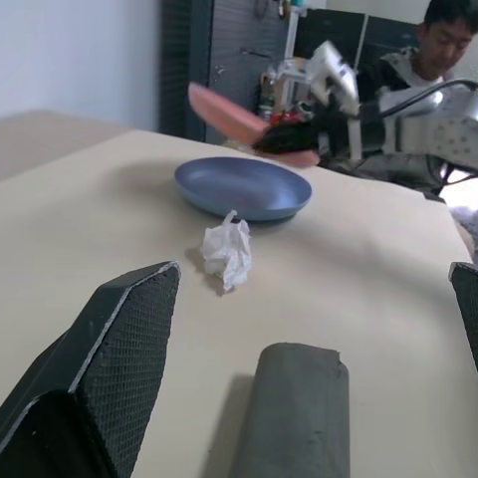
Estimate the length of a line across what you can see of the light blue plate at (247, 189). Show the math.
Real span ~ 17.9 cm
Endpoints: (175, 180), (310, 198)
Span in pixels = sqrt((310 - 175)**2 + (198 - 180)**2) = 136 px
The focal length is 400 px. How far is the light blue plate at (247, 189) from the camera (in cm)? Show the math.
Distance = focal length * real span / span in pixels = 400 * 17.9 / 136 = 52.6 cm
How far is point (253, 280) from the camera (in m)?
0.377
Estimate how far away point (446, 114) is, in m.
0.386
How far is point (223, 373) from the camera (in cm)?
27.0
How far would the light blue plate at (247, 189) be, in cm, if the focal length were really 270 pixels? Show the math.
Distance = focal length * real span / span in pixels = 270 * 17.9 / 136 = 35.5 cm
